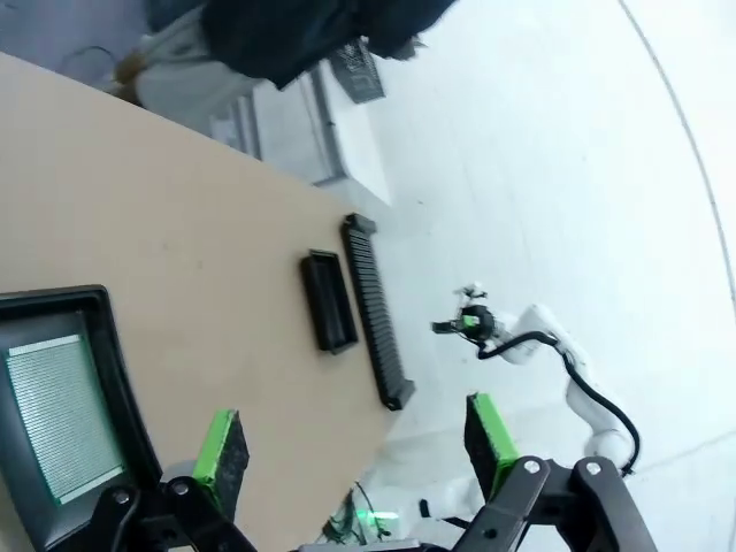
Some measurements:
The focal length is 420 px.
How do the point at column 54, row 183 and the point at column 150, row 516 compare, which is closer to the camera? Return JSON. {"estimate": "point at column 150, row 516"}
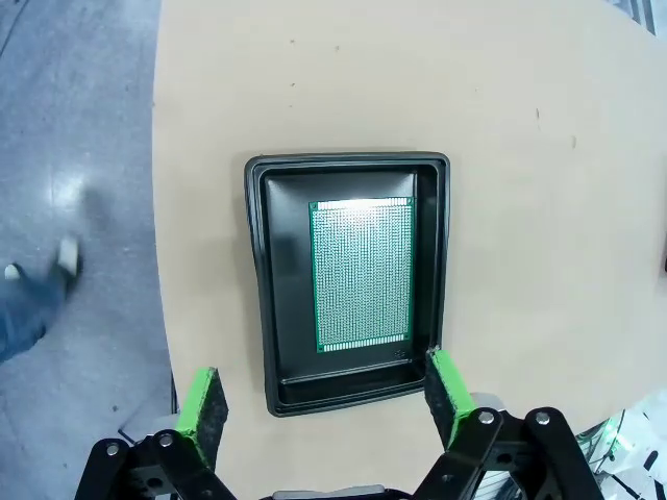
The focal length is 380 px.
How do the ESD tray at column 287, row 284 and the point at column 343, row 464 compare, which is closer to the camera? Return JSON. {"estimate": "ESD tray at column 287, row 284"}
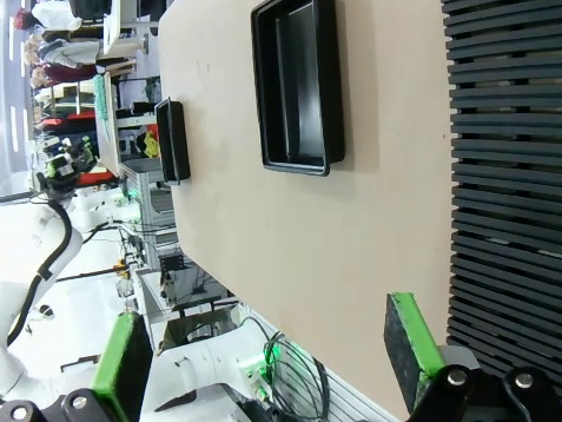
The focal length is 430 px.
How do the point at column 429, row 403 and the empty tray at column 296, row 74 compare, which is closer to the camera? Return JSON. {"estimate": "point at column 429, row 403"}
